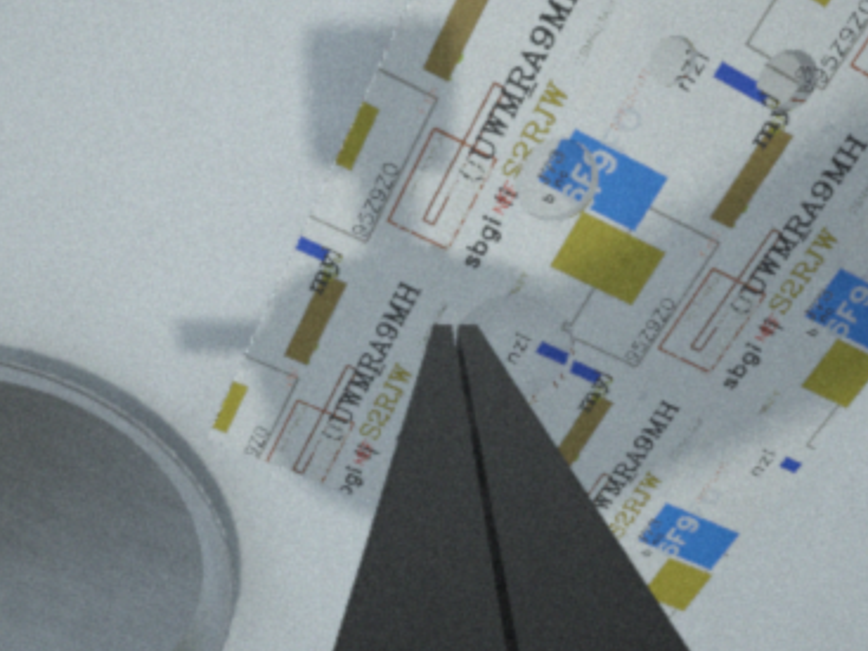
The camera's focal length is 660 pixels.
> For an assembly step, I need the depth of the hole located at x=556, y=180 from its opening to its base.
0.7 centimeters.
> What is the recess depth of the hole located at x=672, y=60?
0.4 centimeters.
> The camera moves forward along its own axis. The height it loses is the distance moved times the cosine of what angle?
25°.
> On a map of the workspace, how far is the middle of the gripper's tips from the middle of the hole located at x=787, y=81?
11.2 centimeters.
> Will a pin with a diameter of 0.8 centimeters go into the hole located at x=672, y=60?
Yes.
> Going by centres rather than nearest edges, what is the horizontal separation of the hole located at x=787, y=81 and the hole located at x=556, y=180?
6.9 centimeters.
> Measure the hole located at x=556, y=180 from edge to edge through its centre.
2.5 centimeters.
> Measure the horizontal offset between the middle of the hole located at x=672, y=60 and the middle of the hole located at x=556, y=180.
4.5 centimeters.
